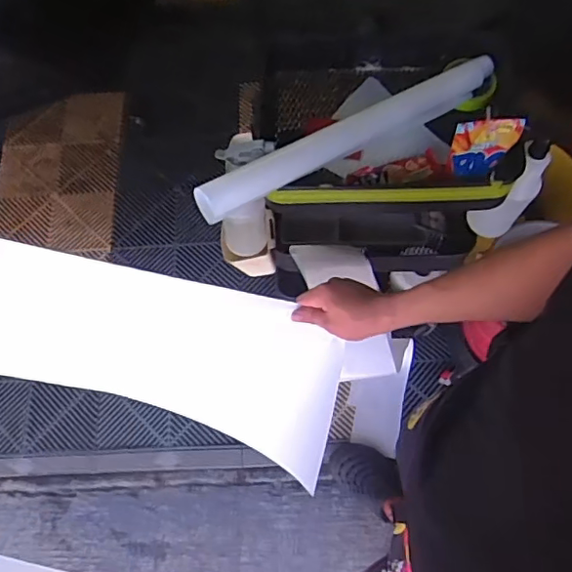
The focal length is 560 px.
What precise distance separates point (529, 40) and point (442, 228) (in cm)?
114.9

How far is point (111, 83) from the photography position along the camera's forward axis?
1854mm

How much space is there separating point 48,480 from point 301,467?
0.96 meters

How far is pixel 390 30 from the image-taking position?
1.94m

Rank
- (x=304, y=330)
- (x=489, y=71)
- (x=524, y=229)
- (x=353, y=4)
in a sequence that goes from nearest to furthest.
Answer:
1. (x=304, y=330)
2. (x=489, y=71)
3. (x=524, y=229)
4. (x=353, y=4)

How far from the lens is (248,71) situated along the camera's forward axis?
1913mm

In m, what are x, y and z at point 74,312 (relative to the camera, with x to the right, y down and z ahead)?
(-0.317, 0.040, 0.838)

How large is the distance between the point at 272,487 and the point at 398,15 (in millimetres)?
1589

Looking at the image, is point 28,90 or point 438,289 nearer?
point 438,289

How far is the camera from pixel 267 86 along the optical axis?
1.04m

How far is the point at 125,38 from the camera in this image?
1.87 metres

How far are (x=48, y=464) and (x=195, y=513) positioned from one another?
0.41 metres

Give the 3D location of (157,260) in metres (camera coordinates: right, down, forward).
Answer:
(-0.385, -0.078, 1.677)

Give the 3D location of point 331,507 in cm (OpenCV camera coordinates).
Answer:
(11.5, 55.9, 141.4)

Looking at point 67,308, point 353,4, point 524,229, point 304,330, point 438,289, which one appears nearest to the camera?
point 438,289

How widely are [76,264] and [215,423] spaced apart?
1.063ft

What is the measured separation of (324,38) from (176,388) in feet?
4.85

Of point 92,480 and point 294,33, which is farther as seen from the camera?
point 294,33

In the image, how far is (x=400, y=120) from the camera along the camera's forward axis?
973mm

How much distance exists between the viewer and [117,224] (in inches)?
68.24

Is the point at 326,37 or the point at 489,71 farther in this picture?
the point at 326,37

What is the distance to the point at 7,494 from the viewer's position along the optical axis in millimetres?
1467

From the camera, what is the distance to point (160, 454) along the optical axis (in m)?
1.47
